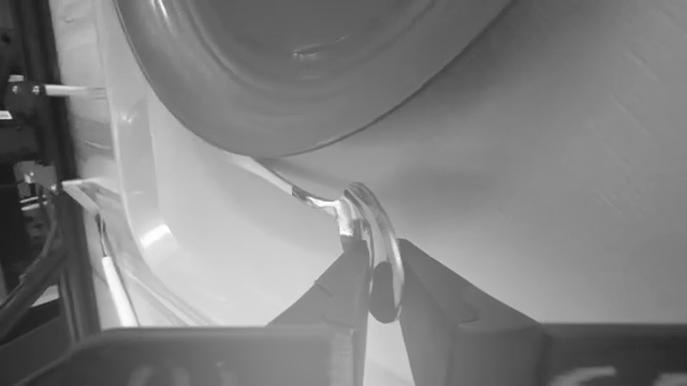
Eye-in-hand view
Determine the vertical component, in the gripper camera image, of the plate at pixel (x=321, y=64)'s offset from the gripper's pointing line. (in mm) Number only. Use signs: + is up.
55
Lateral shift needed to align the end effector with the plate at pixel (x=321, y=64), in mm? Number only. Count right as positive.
-22
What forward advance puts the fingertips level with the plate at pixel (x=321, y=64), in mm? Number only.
54
